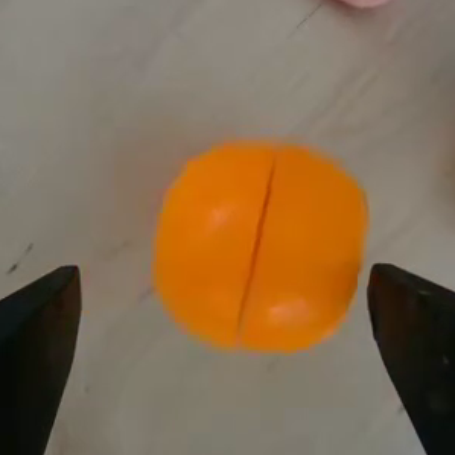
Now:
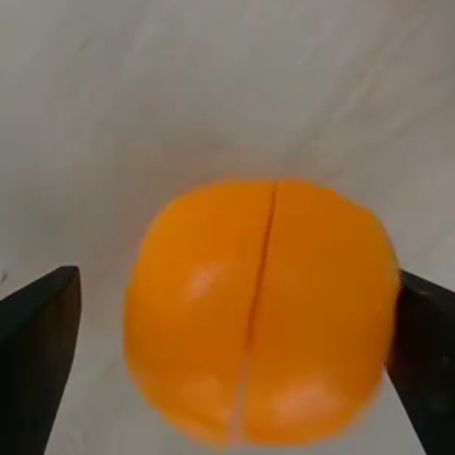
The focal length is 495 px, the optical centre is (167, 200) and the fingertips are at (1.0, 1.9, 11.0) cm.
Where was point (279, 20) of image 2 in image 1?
[274, 51]
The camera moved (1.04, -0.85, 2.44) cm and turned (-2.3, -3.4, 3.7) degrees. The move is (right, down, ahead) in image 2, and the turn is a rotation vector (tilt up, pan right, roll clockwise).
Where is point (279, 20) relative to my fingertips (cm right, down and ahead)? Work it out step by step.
Same point in image 1: (274, 51)
Lens distortion: small
Corrected for the turn = (274, 51) rotated by (2.3, 3.4, -3.7) degrees = (296, 19)
Shift in x = 296 - 279 = 17 px
Pixels from centre = 296 - 167 = 129 px
Depth = (focal length × move right - pixels from centre × move ahead) / shift = (495 × 1.04 - 129 × 2.44) / 17 = (514.8 - 314.76) / 17 = 200.04 / 17 = 11.8 cm
Right of the camera = (x - centre x) × depth / focal length = (279 - 167) × 11.8 / 495 = 2.7 cm
Down from the camera = (y - centre y) × depth / focal length = (20 - 200) × 11.8 / 495 = -4.3 cm
From the fingertips = (right, down, depth) - fingertips = (2.7, -4.3, 11.8) - (1.0, 1.9, 11.0) = (1.7, -6.2, 0.8) cm
Between the fingers? no
